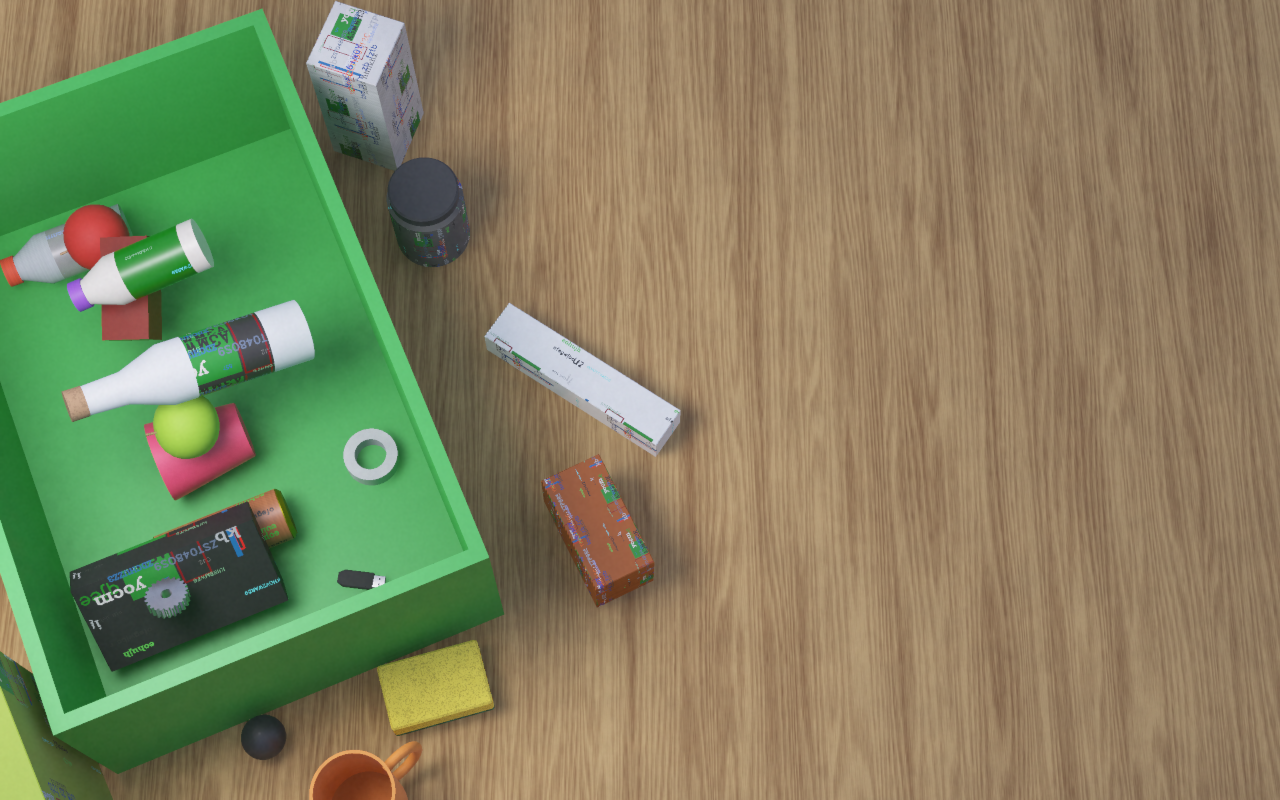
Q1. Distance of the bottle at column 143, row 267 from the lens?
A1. 6.1 feet

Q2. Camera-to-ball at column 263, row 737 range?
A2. 6.0 feet

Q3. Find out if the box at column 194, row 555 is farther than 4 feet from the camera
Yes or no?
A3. yes

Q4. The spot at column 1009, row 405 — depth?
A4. 6.5 feet

